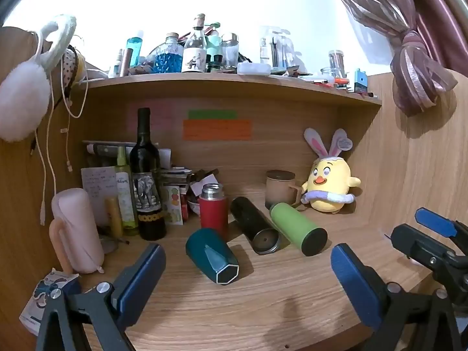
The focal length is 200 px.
How much jaw opening does the black tumbler at (264, 238) require?
A) 2.7 cm
B) 5.8 cm
Answer:
B
Judging from the image, how far is the teal cup at (210, 253) from the mug at (280, 188)?
A) 71.9 cm
B) 32.9 cm
C) 156.8 cm
Answer:
B
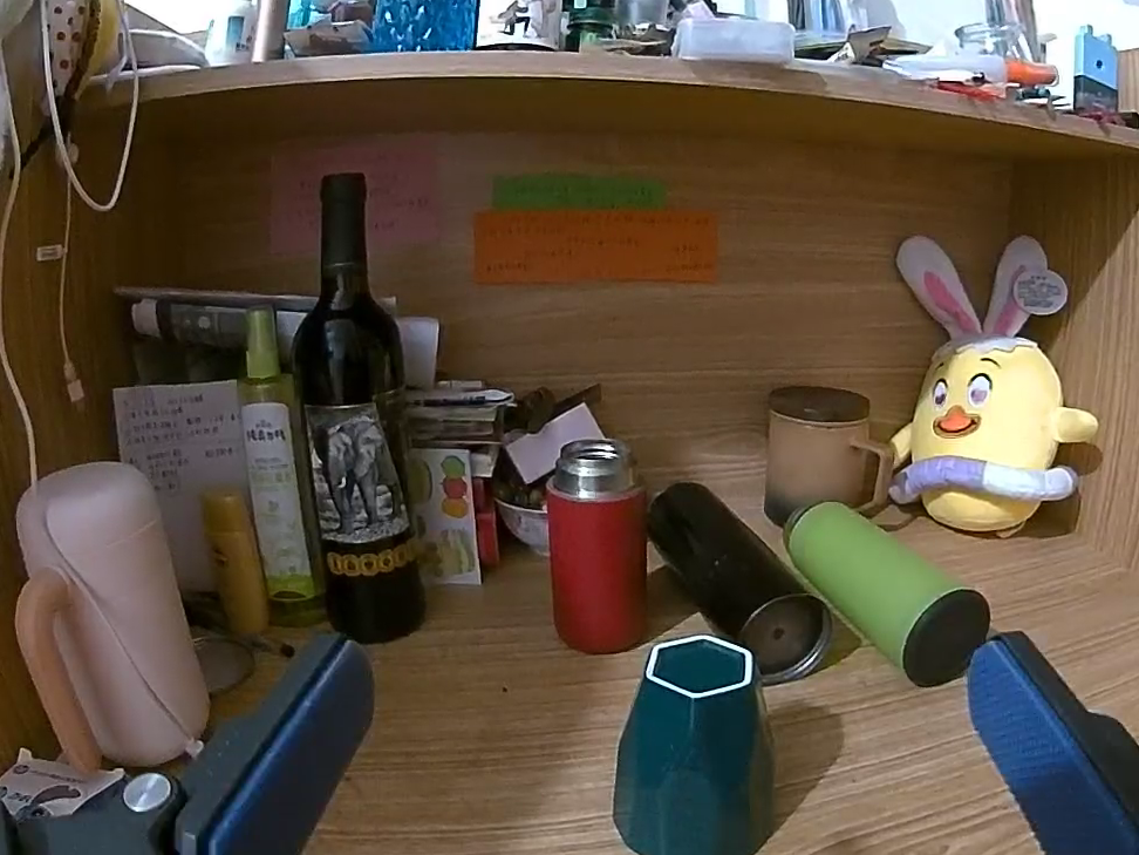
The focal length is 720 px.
How much jaw opening does the red flask require?
A) 12.2 cm
B) 2.7 cm
C) 25.6 cm
D) 5.8 cm
Answer:
D
Judging from the image, how far is the dark teal faceted cup at (695, 769) from the mug at (819, 452)?
A) 36.7 cm
B) 75.2 cm
Answer:
A
